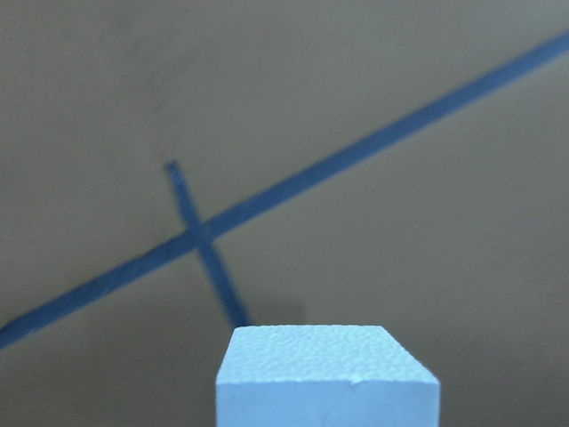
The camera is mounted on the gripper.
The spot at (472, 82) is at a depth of 22.6 centimeters.
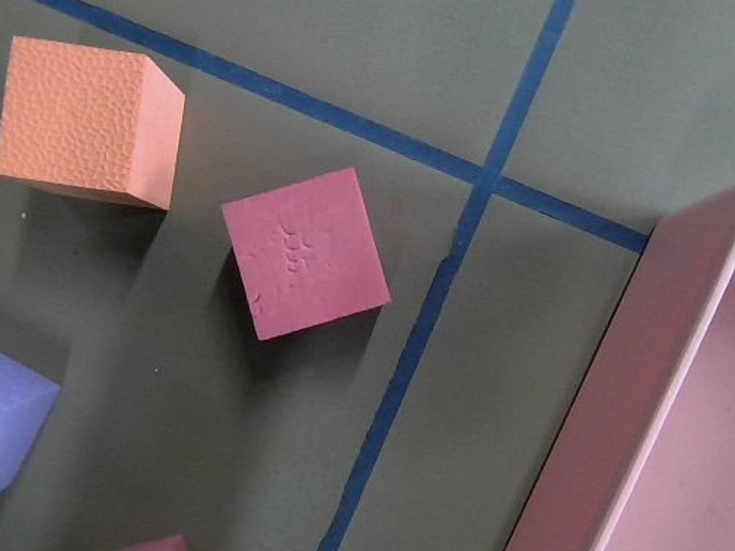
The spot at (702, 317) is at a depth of 25.0 centimeters.
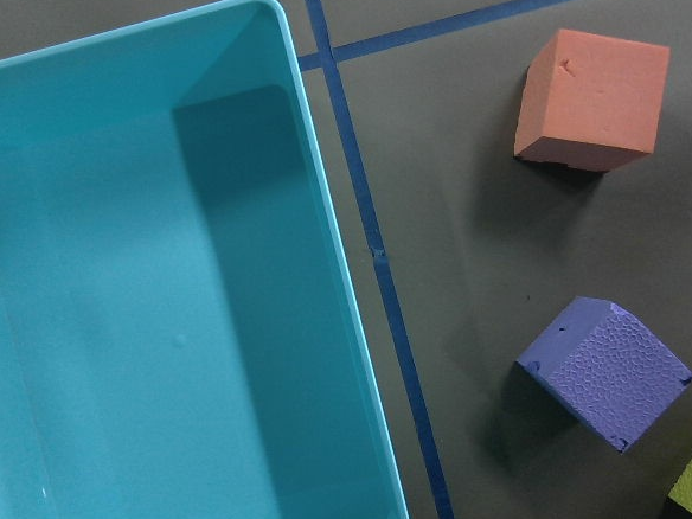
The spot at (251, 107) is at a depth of 36.8 centimeters.
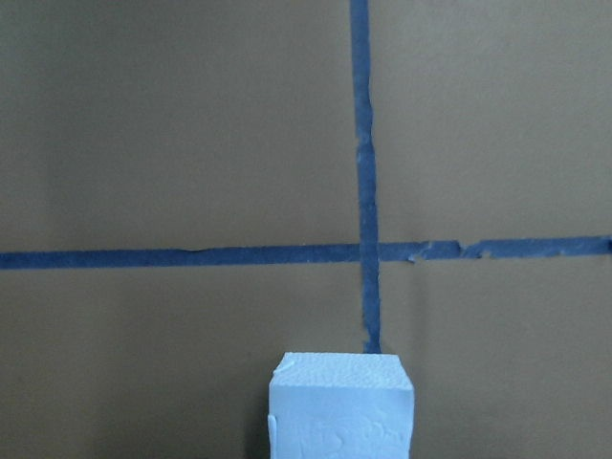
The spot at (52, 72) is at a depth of 21.9 centimeters.
